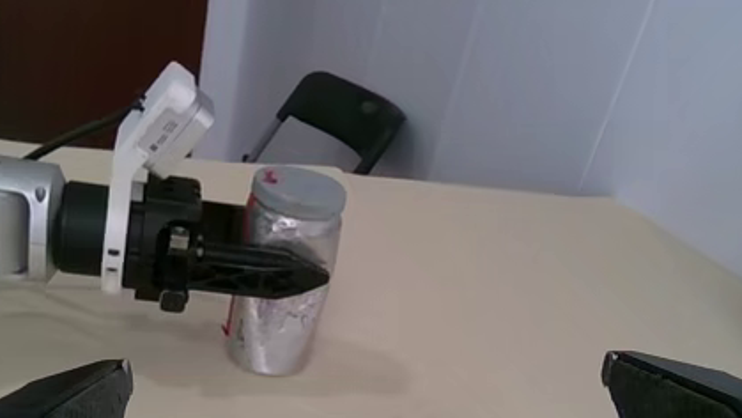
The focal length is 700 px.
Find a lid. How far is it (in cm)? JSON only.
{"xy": [301, 193], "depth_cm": 35.8}
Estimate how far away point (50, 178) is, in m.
0.33
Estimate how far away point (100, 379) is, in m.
0.09
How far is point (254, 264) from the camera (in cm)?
34.7
